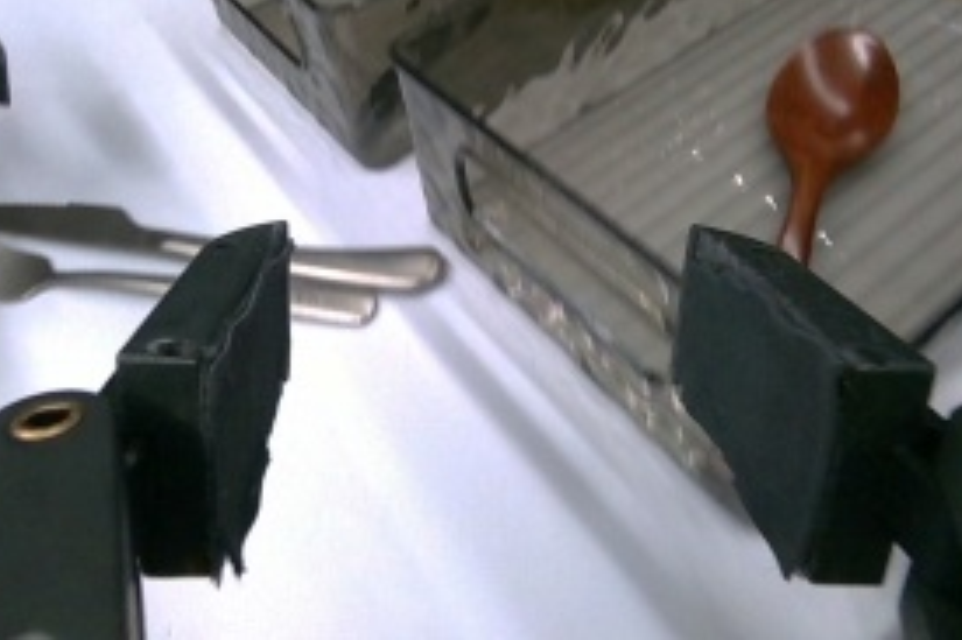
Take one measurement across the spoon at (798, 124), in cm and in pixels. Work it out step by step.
Real span ~ 3.6 cm
Opposite edges: (766, 104), (857, 161)
Span in the image = sqrt((857 - 766)**2 + (161 - 104)**2) = 107 px
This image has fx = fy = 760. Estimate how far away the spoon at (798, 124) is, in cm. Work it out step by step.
Depth = focal length * real span / span in the image = 760 * 3.6 / 107 = 25.6 cm
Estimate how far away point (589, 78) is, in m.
0.29
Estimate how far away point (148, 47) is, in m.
0.39
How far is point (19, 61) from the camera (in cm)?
40.1
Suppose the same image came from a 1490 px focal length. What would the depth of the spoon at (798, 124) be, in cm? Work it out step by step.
Depth = focal length * real span / span in the image = 1490 * 3.6 / 107 = 50.1 cm
